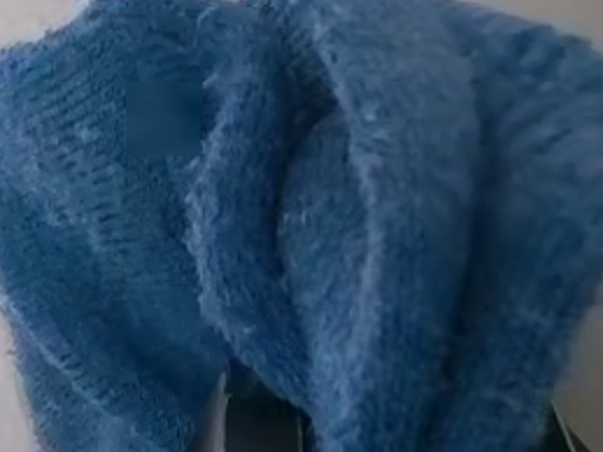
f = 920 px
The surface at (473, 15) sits 3.1 in from the camera.
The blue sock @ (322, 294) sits 2.7 in from the camera.
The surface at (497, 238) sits 2.5 in from the camera.
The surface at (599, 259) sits 2.4 in from the camera.
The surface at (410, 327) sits 2.4 in from the camera.
